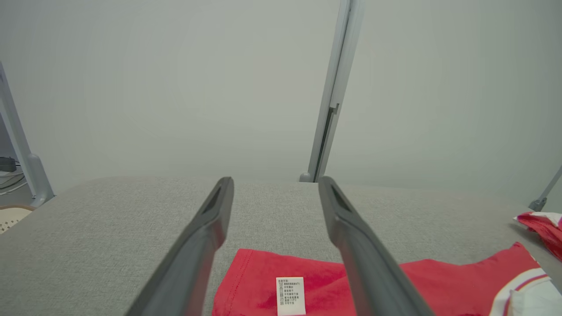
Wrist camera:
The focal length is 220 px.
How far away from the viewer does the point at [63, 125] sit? 67.4 cm.
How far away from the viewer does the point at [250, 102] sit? 68.5 cm.
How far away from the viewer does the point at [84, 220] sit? 30.3 cm.
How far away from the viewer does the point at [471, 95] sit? 69.4 cm.
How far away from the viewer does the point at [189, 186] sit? 41.7 cm.
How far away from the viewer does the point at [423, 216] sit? 39.6 cm.
